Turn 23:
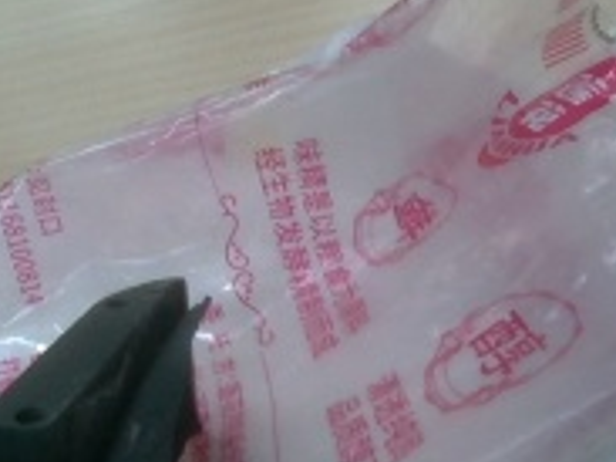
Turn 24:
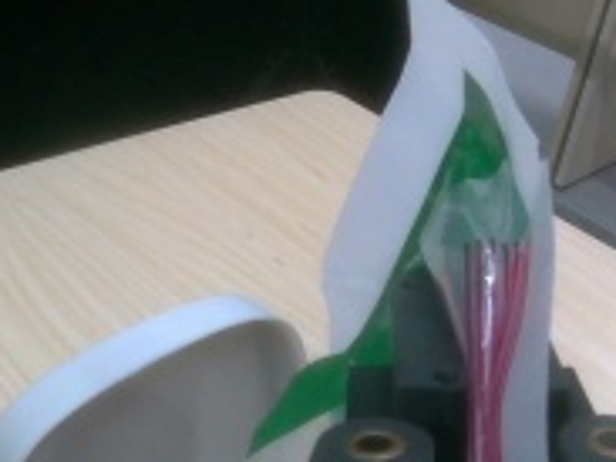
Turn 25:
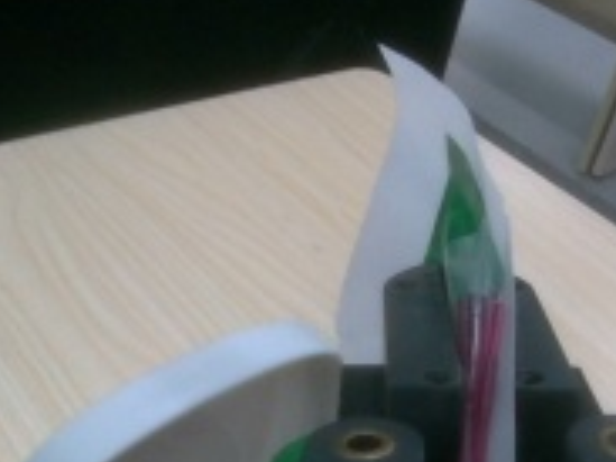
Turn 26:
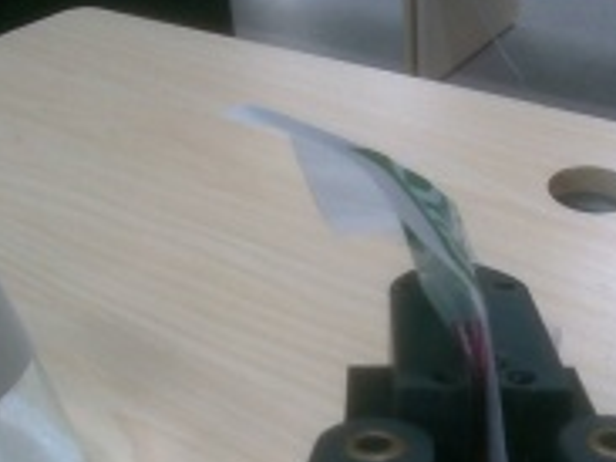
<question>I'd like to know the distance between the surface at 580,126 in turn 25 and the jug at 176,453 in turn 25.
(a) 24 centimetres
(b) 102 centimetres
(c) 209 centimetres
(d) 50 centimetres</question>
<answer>c</answer>
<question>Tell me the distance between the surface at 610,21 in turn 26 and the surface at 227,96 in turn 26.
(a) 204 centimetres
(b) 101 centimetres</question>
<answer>a</answer>
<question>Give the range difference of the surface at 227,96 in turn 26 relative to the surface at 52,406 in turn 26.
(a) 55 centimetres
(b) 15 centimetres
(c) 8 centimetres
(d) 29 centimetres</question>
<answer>d</answer>
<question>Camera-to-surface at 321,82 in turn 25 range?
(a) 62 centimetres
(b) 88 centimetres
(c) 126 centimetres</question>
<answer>a</answer>
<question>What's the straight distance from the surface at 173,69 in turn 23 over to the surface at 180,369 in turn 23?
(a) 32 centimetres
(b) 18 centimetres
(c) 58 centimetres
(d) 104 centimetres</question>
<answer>b</answer>
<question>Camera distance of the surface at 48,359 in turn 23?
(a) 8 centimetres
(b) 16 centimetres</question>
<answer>a</answer>
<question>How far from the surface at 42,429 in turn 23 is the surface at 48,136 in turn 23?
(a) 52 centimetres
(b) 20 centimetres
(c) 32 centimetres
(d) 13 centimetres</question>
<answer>b</answer>
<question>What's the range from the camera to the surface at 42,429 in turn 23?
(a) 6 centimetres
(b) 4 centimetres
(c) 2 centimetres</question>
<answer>a</answer>
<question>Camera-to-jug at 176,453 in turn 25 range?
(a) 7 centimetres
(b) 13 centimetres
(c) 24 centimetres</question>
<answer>b</answer>
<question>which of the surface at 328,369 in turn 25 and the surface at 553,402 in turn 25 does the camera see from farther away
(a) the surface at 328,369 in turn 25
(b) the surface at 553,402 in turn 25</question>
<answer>a</answer>
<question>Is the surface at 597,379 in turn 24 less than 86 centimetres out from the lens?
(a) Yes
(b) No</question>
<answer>a</answer>
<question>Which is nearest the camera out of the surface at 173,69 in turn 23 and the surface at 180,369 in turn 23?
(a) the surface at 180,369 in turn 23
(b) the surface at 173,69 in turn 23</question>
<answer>a</answer>
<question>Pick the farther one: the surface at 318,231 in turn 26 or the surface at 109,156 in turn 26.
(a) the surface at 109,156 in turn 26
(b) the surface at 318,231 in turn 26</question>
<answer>a</answer>
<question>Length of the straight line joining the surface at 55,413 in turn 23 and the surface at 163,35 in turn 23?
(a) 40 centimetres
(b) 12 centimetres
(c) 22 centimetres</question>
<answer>c</answer>
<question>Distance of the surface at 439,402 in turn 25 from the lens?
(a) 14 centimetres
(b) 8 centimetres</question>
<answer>b</answer>
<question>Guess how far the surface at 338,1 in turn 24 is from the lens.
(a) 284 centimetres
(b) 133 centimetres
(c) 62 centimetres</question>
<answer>b</answer>
